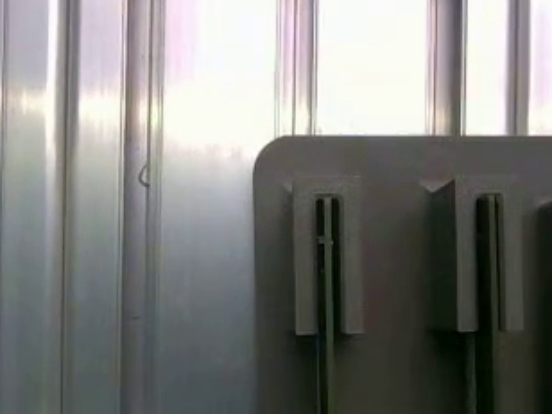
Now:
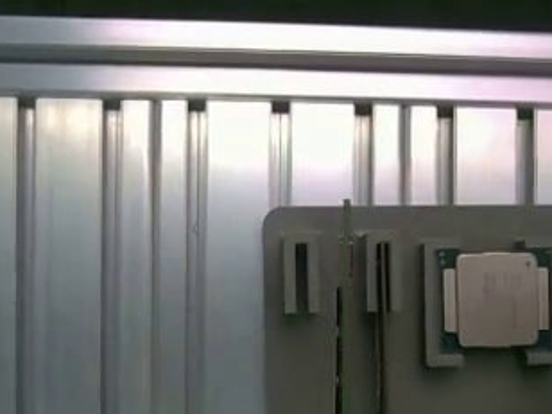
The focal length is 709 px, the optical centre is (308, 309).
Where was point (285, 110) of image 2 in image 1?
out of view
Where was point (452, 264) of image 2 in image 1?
out of view
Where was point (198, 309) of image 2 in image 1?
[143, 317]
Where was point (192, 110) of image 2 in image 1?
out of view
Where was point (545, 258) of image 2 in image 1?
out of view
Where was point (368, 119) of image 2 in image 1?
out of view
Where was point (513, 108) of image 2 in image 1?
out of view
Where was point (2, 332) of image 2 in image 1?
out of view
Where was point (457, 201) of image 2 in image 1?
out of view
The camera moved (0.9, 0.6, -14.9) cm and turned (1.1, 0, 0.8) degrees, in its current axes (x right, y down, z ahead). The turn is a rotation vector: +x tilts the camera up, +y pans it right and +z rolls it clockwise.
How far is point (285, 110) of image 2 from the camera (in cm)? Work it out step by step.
Same point in image 1: out of view, so can't triangulate
Depth by eye ≈ 34.0 cm
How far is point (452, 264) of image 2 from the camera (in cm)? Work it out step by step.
Same point in image 1: out of view, so can't triangulate
Depth by eye ≈ 32.1 cm
